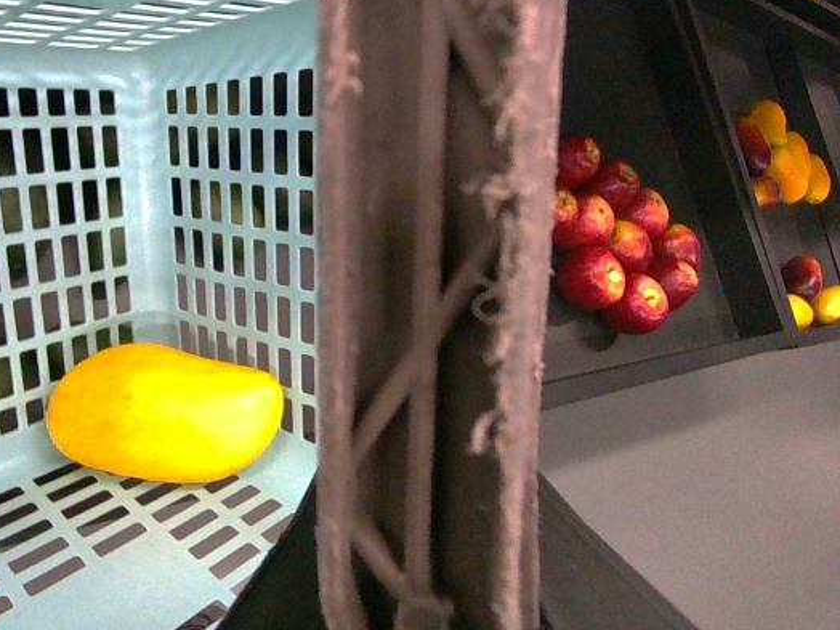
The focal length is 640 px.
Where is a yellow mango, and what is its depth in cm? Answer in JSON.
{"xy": [165, 414], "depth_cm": 29.0}
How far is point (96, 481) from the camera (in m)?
0.300
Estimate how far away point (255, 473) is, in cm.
30.1
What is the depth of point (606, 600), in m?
0.057
